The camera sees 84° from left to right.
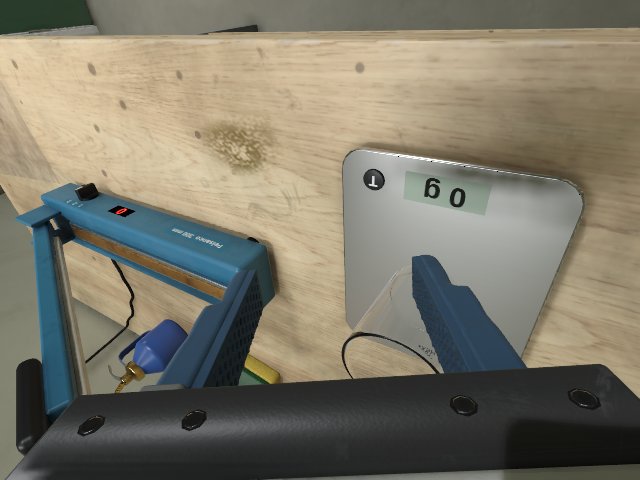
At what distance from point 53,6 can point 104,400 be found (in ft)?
6.94

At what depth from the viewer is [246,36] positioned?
317 mm

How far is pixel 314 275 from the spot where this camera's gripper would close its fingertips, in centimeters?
25.4

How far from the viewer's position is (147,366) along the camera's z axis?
665 mm

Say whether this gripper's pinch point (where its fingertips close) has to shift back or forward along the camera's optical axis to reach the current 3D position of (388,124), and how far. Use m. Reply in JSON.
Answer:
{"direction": "forward", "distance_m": 0.111}

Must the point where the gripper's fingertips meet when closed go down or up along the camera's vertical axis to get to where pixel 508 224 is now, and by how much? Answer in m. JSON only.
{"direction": "up", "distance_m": 0.030}

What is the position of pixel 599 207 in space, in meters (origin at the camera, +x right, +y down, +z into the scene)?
(0.181, -0.021, 0.231)

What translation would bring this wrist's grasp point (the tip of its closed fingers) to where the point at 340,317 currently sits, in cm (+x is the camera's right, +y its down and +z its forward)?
(1.8, 7.5, 27.0)

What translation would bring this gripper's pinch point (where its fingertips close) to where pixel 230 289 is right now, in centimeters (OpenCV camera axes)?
(-4.3, 0.1, -1.8)

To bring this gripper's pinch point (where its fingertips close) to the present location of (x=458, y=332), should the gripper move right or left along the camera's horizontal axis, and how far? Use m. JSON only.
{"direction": "right", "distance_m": 0.034}

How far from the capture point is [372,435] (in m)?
0.06

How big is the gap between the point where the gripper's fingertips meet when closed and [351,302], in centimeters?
22.3

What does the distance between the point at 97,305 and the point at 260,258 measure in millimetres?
754

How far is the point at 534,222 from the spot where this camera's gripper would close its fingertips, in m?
0.16

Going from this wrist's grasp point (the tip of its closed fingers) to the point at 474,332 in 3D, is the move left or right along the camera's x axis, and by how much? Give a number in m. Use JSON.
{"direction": "right", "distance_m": 0.037}

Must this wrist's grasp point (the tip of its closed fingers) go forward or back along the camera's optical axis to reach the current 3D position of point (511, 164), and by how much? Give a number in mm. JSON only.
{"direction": "forward", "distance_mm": 82}

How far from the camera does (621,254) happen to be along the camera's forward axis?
23.9 cm

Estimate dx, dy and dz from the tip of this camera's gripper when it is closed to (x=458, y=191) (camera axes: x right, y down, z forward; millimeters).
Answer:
(92, -54, 92)

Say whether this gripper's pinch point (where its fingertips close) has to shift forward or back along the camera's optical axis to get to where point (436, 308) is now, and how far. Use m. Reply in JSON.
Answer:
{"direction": "back", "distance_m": 0.044}

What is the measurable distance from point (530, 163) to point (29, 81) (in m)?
0.65
